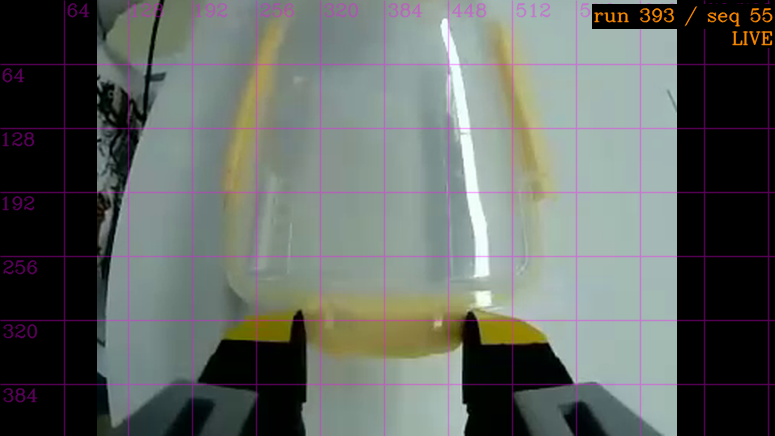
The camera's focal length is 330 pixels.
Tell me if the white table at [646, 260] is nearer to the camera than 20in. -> yes
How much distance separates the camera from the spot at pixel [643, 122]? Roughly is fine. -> around 9in
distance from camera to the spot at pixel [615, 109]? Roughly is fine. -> around 10in
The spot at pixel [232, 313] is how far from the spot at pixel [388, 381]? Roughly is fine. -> around 4in
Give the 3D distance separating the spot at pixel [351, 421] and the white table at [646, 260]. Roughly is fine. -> around 10in
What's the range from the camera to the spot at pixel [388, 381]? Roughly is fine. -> around 7in
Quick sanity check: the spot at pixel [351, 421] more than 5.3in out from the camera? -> yes
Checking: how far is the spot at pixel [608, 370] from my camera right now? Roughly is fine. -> around 7in
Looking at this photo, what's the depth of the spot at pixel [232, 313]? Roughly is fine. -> around 7in
